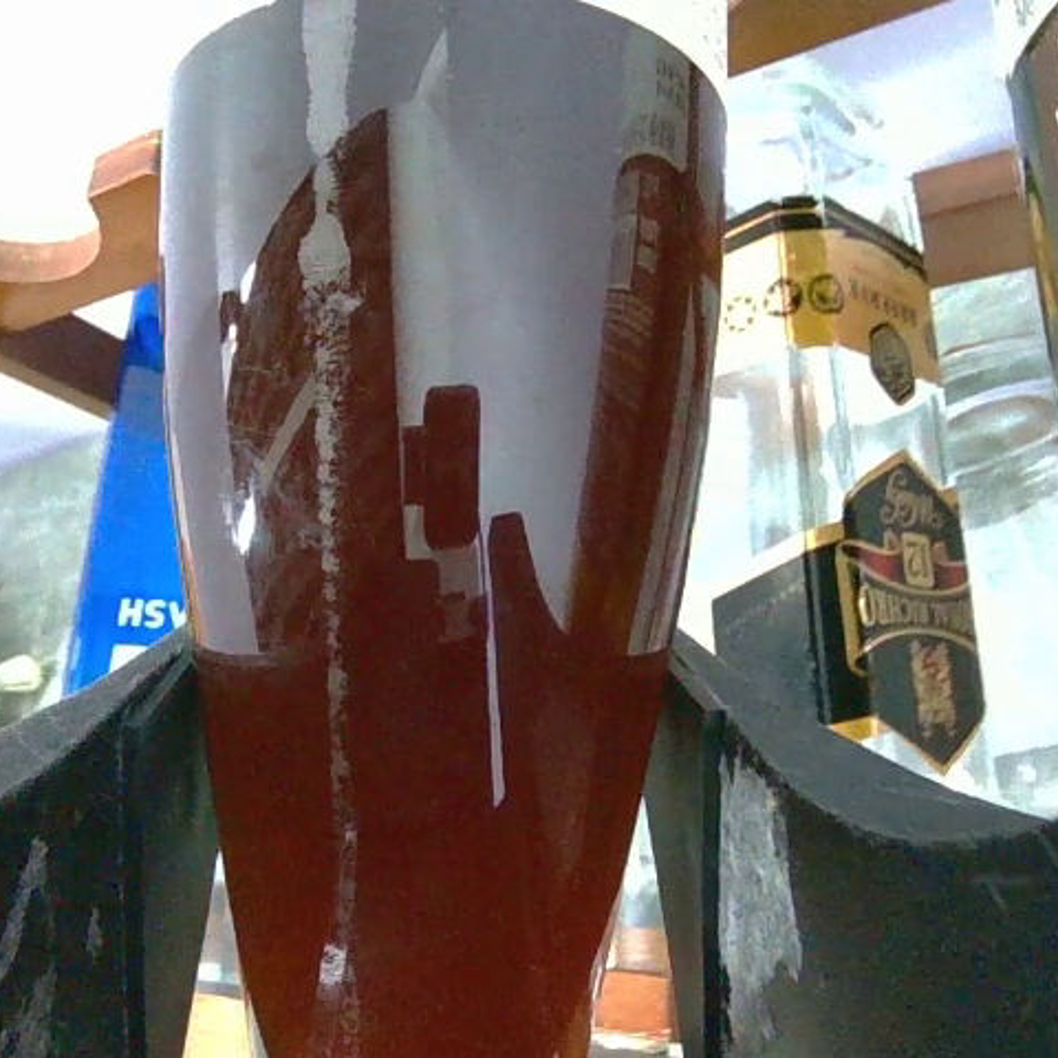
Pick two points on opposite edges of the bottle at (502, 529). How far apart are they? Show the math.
Actual size ≈ 6.2 cm
Edges: (181, 529), (688, 529)
Size in the image = 688 − 181 = 507 px
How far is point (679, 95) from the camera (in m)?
0.108
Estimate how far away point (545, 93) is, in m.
0.102
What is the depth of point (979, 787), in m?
0.209
